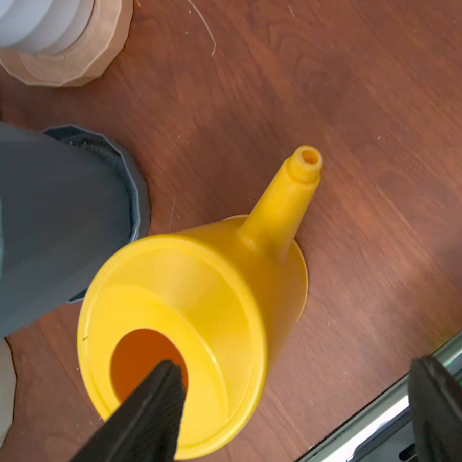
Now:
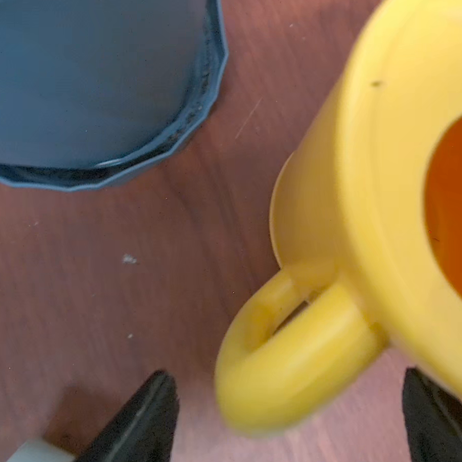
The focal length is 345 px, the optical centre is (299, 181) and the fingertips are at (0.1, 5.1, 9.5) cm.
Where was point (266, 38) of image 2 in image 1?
[166, 154]
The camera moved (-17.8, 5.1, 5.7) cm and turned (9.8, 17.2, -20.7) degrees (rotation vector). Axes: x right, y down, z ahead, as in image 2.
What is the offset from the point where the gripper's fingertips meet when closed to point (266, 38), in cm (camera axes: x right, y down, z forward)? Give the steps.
Match in image 1: (166, 154)
Lens distortion: small
Without the rotation = (166, 154) rotated by (-9.8, -17.2, 20.7) degrees = (43, 139)
Shift in x = 43 - 266 = -223 px
Pixels from centre = 43 - 299 = -256 px
Depth = (focal length × move right - pixels from centre × move ahead) / shift = (345 × (-17.8) - (-256) × 5.7) / (-223) = (-6141 - (-1459.2)) / (-223) = -4681.8 / (-223) = 21.0 cm
Right of the camera ≈ -2.0 cm
Down from the camera ≈ -8.1 cm
Offset = (right, down, depth) - fingertips = (-2.0, -8.1, 21.0) - (0.1, 5.1, 9.5) = (-2.1, -13.2, 11.5) cm
Between the fingers? no
